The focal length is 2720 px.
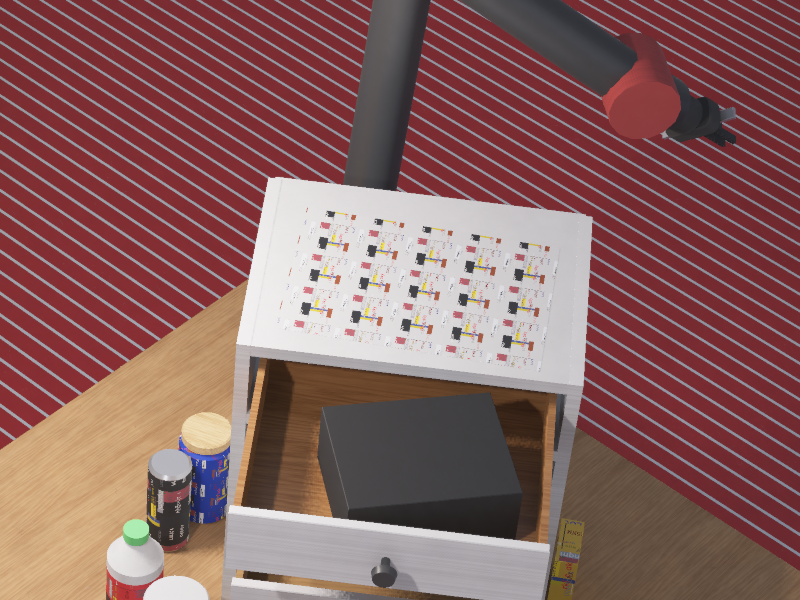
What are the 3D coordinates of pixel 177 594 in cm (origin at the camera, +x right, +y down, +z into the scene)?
(-25.6, 33.8, 311.9)

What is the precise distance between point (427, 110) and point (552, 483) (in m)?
2.492

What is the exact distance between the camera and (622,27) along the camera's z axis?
5.763m

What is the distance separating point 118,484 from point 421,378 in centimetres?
52.8

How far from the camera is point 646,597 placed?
3342mm

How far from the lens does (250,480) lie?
116.94 inches

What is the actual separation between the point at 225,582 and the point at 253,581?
0.218 meters

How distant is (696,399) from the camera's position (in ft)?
16.219

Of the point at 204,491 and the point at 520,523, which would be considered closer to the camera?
the point at 520,523

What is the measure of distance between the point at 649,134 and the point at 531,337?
39.3 centimetres

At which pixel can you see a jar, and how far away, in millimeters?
[207,464], 3292 millimeters

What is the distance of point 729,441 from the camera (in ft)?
15.980

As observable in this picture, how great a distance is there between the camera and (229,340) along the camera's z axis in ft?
11.866

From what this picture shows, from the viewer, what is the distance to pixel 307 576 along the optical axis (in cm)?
287.2

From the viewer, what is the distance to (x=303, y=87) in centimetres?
552.0

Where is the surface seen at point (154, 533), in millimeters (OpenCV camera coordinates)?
(-299, 285, 3311)

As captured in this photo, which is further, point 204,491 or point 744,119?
point 744,119

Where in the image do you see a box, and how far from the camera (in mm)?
[421,465], 2899 mm

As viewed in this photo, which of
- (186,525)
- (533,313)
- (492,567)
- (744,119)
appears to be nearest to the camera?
(492,567)
